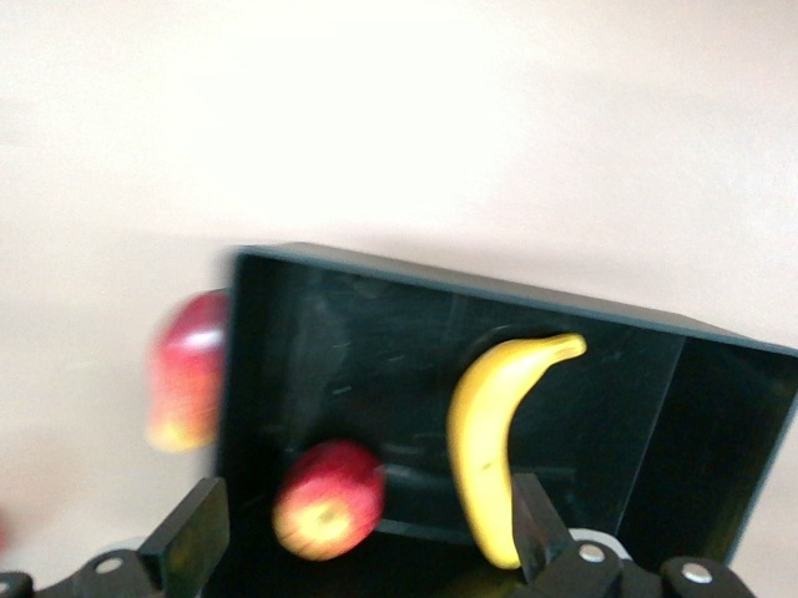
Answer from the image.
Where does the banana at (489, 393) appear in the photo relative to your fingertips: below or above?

The banana at (489, 393) appears above the fingertips in the photo.

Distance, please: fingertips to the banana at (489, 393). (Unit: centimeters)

Looks like 18.3 centimeters.

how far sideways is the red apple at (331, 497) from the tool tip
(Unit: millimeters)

From here, 38 millimeters left.

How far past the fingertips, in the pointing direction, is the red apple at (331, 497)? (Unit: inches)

6.0 inches from the fingertips.

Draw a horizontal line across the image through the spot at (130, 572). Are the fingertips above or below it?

The fingertips appear above the spot at (130, 572) in the image.

